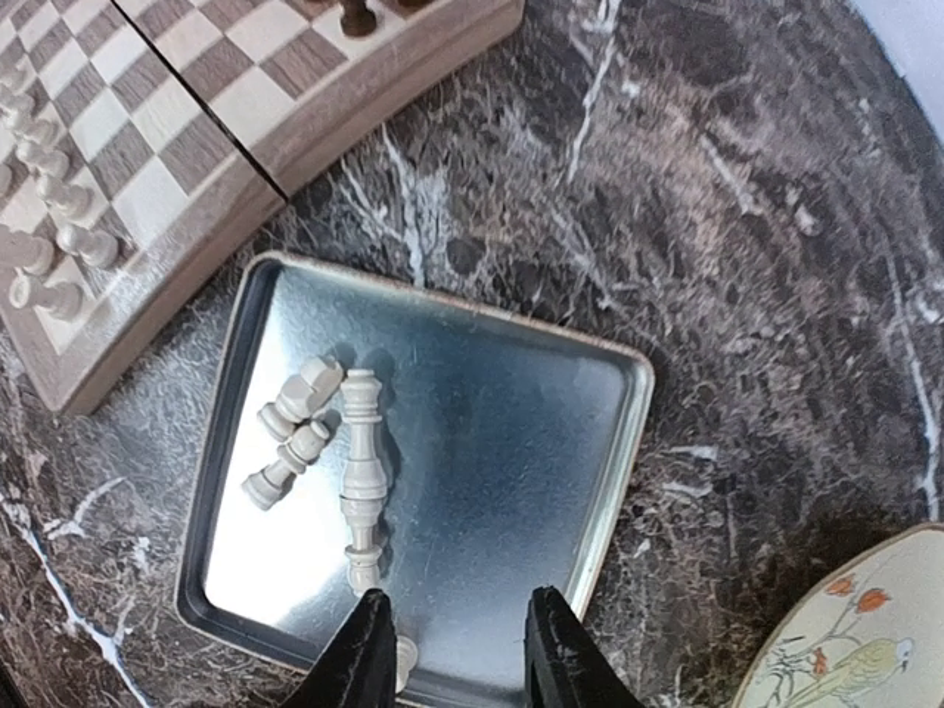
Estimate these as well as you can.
- the pawn seen at (96, 247) lateral displacement from the gripper axis: 0.148 m to the left.
- wrist image vertical delta from the tool axis to the pawn seen at (96, 247): 0.055 m up.
- remaining TCP advance to the pawn seen at (96, 247): 0.106 m.
- the grey metal tray seen at (516, 413) left-right relation to gripper: Right.
